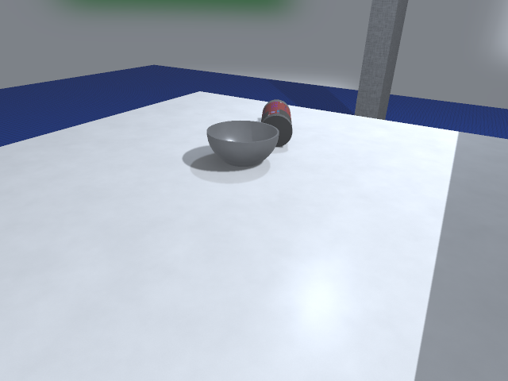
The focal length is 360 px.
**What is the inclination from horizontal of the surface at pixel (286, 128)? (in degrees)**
90°

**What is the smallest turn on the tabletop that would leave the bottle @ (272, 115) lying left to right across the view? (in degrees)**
87°

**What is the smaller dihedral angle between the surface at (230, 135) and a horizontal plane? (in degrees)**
65°

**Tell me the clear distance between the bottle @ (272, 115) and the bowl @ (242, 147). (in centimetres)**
1.4 cm

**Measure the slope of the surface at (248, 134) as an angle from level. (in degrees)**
66°

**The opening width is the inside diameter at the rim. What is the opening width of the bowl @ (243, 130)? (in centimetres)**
11.5 cm

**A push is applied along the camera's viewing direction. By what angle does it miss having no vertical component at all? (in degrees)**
27°

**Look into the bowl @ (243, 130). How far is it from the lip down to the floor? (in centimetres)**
4.8 cm

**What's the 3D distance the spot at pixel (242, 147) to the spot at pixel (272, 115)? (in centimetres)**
14.1 cm

